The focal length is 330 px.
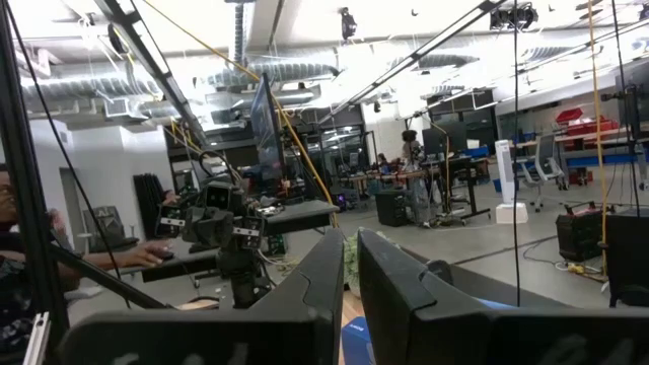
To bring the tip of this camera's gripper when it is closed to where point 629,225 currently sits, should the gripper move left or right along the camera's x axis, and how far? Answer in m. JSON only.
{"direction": "right", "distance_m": 1.634}

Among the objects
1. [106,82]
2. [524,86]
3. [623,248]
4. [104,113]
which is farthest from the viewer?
[524,86]

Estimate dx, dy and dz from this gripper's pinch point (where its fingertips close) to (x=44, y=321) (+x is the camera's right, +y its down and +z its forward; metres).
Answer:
(-0.525, 0.234, 0.489)

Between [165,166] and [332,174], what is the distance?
91.66 inches

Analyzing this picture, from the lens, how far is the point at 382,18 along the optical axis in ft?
12.343

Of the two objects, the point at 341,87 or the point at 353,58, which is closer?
the point at 353,58

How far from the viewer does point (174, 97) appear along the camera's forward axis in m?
3.203

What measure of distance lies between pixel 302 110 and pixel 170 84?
86.82 inches

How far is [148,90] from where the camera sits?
3.494m

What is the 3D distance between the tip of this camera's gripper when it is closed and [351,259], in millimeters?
585

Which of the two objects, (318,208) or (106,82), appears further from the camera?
(106,82)

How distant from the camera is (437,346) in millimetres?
53

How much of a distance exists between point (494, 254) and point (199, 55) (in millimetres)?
3586

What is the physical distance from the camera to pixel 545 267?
245.8cm

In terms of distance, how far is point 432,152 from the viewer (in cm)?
409.3

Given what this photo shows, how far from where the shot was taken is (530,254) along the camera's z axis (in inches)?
108.32

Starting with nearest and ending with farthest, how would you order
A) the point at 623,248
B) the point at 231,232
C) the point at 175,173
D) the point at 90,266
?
the point at 231,232
the point at 90,266
the point at 623,248
the point at 175,173

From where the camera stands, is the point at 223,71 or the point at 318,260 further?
the point at 223,71

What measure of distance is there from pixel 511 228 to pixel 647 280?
1.928m

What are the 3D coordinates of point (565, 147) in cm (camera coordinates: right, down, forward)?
(347.8, -53.4, 468.5)

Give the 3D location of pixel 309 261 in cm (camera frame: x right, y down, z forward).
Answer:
(-0.3, 1.8, 7.8)

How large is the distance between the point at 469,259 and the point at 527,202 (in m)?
1.811

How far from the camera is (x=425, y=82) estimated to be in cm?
506.7

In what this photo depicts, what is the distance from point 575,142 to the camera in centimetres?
464.2

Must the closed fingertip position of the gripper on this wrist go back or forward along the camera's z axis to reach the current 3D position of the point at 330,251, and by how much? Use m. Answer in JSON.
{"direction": "back", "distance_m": 0.024}

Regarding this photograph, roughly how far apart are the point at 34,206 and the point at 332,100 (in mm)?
4668

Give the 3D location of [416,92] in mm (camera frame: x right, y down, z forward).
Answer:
(1437, -1428, 5098)
